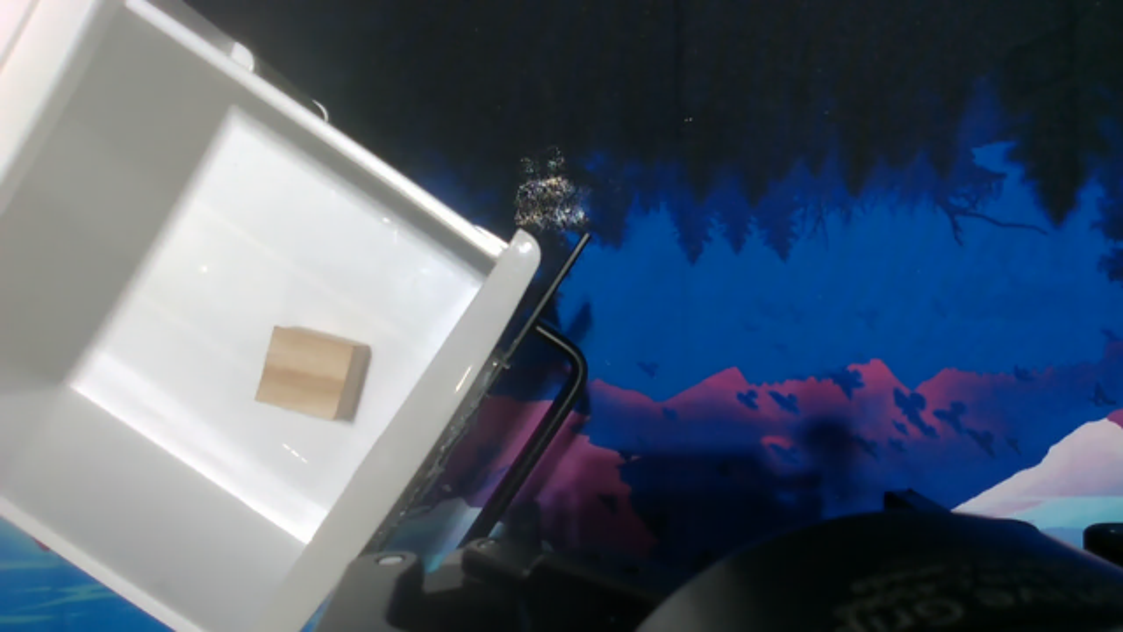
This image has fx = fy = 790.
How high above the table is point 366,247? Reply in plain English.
It's 0.11m up.
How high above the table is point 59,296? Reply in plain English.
Its height is 0.12m.
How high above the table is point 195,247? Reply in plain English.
Its height is 0.10m.
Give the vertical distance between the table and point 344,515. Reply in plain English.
Its height is 0.19m.
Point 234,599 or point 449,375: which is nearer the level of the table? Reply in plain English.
Point 234,599 is lower.
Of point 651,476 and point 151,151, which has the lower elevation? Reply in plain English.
Point 651,476 is lower.
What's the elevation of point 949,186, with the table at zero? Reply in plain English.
Its height is 0.00m.
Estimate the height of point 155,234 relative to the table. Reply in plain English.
It's 0.11m up.
